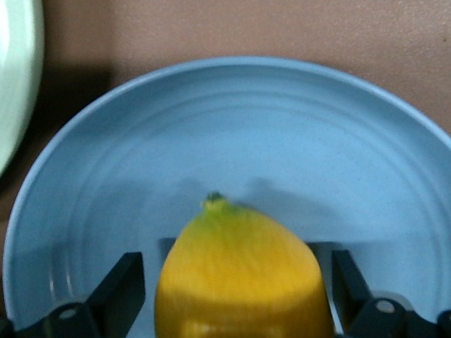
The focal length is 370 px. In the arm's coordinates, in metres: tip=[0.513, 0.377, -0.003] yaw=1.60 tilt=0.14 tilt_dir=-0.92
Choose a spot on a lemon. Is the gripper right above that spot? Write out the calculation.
Lemon: pixel (239, 286)
Going straight down, the gripper lands at: (239, 257)
Gap right in the picture ≈ 0.010 m
Gap up in the picture ≈ 0.023 m (measured in the arm's xy plane; from this camera angle, the point appears below the landing spot)
Picture right, in the arm's axes = (cos(yaw), sin(yaw)) = (cos(1.60), sin(1.60)) = (-0.029, 1.000)
Picture up, in the arm's axes = (-sin(yaw), cos(yaw)) = (-1.000, -0.029)
Move = gap right × picture right + gap up × picture up = 0.010 × (-0.029, 1.000) + 0.023 × (-1.000, -0.029) = (-0.023, 0.009) m
New position = tip + move = (0.513, 0.377) + (-0.023, 0.009) = (0.490, 0.386) m
Length of the move = √((-0.023)² + 0.009²) = 0.025 m
Lined up (within 0.02 m)? 0.025 ≥ 0.02, so no
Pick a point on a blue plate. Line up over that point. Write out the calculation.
Blue plate: pixel (301, 140)
Going straight down, the gripper lands at: (239, 257)
Gap right in the picture ≈ 0.028 m
Gap up in the picture ≈ 0.056 m
Picture right, in the arm's axes = (cos(yaw), sin(yaw)) = (cos(1.60), sin(1.60)) = (-0.029, 1.000)
Picture up, in the arm's axes = (-sin(yaw), cos(yaw)) = (-1.000, -0.029)
Move = gap right × picture right + gap up × picture up = 0.028 × (-0.029, 1.000) + 0.056 × (-1.000, -0.029) = (-0.057, 0.026) m
New position = tip + move = (0.513, 0.377) + (-0.057, 0.026) = (0.456, 0.403) m
Length of the move = √((-0.057)² + 0.026²) = 0.063 m
Lined up to begin with (within 0.02 m)? 0.063 ≥ 0.02, so no
